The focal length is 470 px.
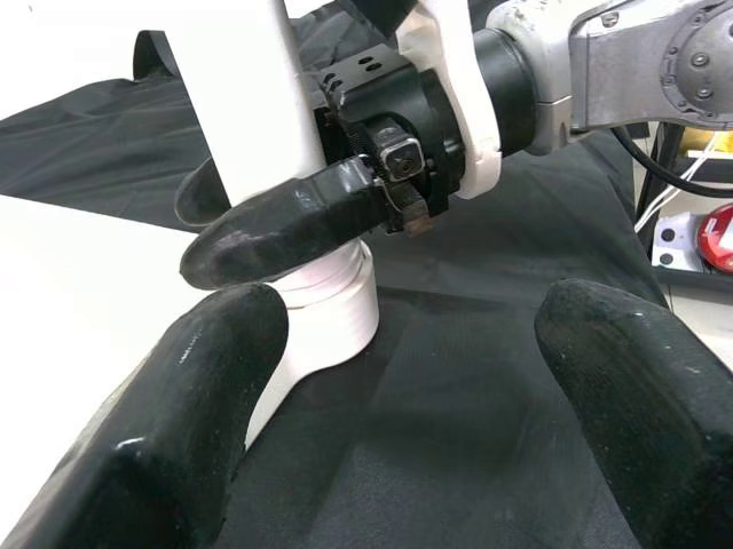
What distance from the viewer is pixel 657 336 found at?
0.068m

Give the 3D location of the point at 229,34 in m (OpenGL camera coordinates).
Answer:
(-0.035, 0.059, -0.115)

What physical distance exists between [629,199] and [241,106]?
0.723 ft

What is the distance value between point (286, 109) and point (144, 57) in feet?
1.716

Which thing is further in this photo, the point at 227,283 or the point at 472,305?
the point at 472,305

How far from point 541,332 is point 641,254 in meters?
0.157

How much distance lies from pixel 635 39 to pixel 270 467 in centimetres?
19.3

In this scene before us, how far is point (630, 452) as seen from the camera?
0.070m

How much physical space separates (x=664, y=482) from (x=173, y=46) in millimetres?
134

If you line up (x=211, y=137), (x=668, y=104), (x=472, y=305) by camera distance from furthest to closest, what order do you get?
(x=472, y=305)
(x=668, y=104)
(x=211, y=137)

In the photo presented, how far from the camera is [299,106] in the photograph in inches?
5.05

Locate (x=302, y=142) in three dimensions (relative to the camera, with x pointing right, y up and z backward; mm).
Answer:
(-19, 37, -133)

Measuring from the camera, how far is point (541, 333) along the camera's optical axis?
10.2 cm

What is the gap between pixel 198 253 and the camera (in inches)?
5.25

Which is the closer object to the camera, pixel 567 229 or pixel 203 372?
pixel 203 372

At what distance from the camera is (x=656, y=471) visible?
0.064m

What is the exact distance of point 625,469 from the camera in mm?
71

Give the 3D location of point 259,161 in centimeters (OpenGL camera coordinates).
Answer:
(-3.1, 3.1, -13.2)

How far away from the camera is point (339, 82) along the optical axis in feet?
0.491

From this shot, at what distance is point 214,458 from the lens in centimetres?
6.4

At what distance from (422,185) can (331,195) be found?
37 millimetres

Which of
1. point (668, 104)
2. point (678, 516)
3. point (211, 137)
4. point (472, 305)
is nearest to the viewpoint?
point (678, 516)

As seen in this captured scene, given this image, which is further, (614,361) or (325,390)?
(325,390)
